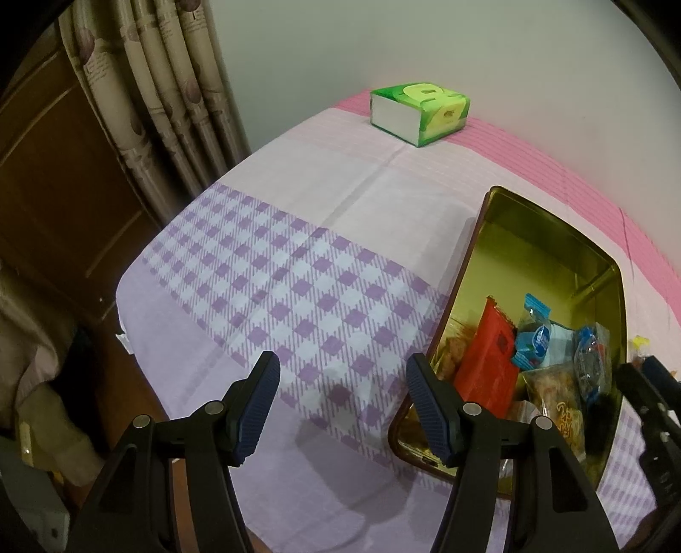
Operator: At what distance from the camera does the red packet at [487, 366] appear?
Robot: approx. 13.6 centimeters
Operator: Which is further off, the gold tin at [549, 237] or the green tissue box at [419, 113]?
Robot: the green tissue box
Operator: Does the gap between the lens and point [547, 216] exceed 11 centimeters?
Robot: yes
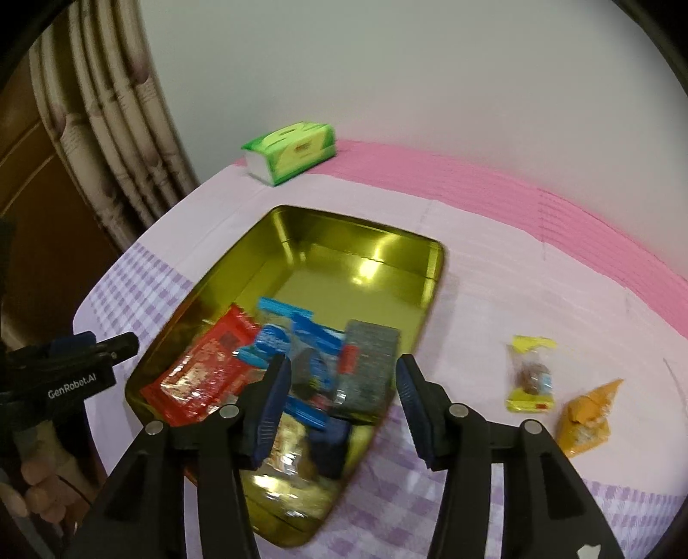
Operator: At what distance from the camera does point [206, 216] appear?
Robot: approx. 35.6 centimeters
Operator: Which is further off, the tabletop at [494, 266] or point [223, 145]?
Robot: point [223, 145]
Operator: Does the gap between the lens and the yellow-wrapped sweet at [529, 375] exceed 32 centimeters?
Robot: no
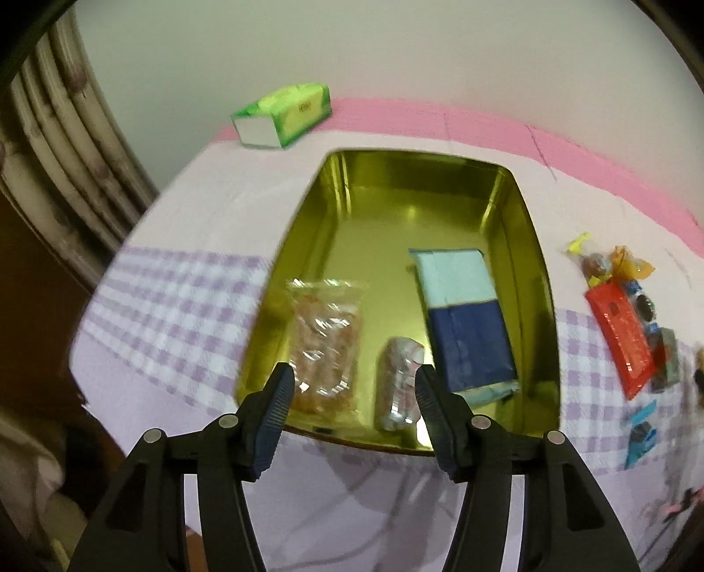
Operator: At what distance from the camera does point [407, 188] appear?
Robot: approx. 25.4 centimeters
Operator: Which is further off, the light-and-dark blue packet at [467, 321] or the silver-pink wrapped snack at [397, 386]?
Robot: the light-and-dark blue packet
Operator: Does the gap between the lens and the green tissue pack at [287, 114] exceed 21 centimeters?
Robot: yes
